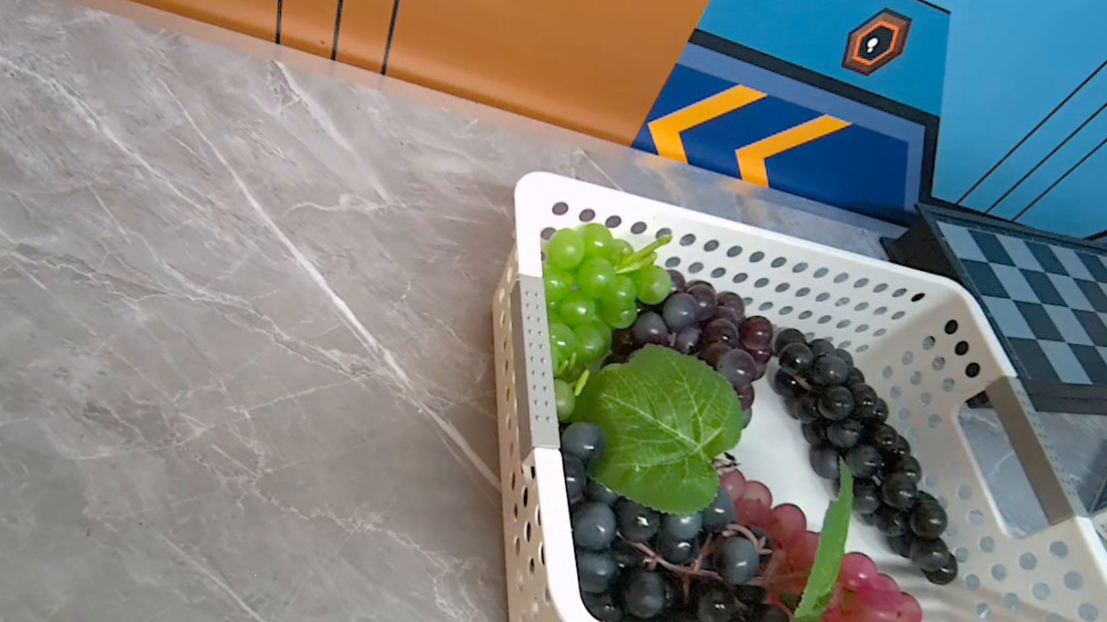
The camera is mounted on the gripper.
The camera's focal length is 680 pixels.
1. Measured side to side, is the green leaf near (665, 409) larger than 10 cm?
No
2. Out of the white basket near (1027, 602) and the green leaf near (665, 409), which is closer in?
The green leaf
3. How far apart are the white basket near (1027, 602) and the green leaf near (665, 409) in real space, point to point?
226 mm
